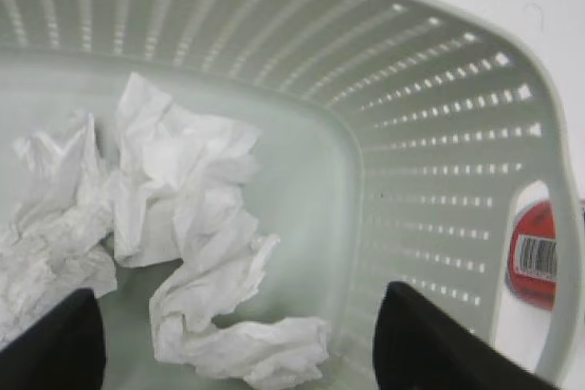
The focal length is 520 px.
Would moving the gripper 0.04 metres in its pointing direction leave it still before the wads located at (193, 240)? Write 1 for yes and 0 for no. 1
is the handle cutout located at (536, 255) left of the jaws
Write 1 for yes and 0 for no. 0
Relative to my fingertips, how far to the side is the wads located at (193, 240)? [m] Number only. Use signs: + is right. -0.018
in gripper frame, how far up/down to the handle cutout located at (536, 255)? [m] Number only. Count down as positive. 0.035
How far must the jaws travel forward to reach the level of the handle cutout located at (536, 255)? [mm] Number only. 99
